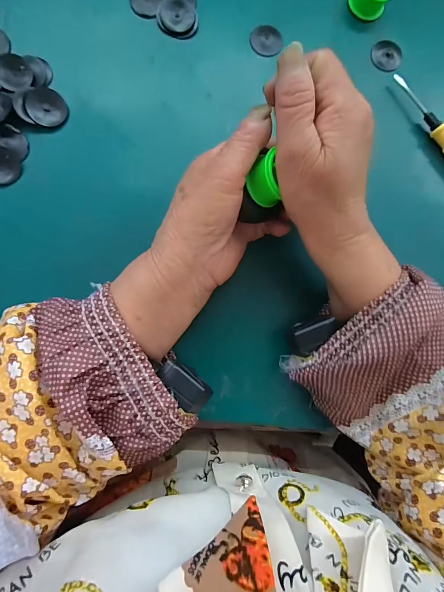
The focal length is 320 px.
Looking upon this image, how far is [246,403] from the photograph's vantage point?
9.79 inches

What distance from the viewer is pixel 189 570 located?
5.71 inches

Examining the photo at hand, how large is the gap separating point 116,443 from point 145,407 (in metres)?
0.025

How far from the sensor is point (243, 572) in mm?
145

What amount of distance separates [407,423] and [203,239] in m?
0.168

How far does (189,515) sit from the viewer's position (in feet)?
0.574

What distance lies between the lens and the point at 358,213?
19.3cm

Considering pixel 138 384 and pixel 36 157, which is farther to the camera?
pixel 36 157

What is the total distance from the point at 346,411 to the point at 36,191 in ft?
0.935

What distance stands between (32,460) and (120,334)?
0.254ft

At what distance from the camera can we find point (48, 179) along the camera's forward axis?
25.4cm

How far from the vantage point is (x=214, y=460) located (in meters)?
0.263

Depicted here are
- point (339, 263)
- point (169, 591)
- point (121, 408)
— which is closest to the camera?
point (169, 591)

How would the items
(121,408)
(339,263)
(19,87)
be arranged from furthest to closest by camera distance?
(19,87) → (339,263) → (121,408)

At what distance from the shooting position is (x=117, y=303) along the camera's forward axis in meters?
0.191

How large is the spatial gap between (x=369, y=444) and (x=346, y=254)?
0.130m

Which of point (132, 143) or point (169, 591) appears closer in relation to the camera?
point (169, 591)

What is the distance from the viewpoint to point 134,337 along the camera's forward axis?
0.190m

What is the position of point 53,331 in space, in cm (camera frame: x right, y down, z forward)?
(-9.4, 2.0, 17.9)

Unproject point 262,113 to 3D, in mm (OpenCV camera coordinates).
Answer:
(24, -108, 190)

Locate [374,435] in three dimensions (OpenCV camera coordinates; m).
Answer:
(0.102, 0.093, 0.215)

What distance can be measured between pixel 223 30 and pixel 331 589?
38.1 cm

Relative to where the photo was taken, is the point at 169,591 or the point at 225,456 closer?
the point at 169,591
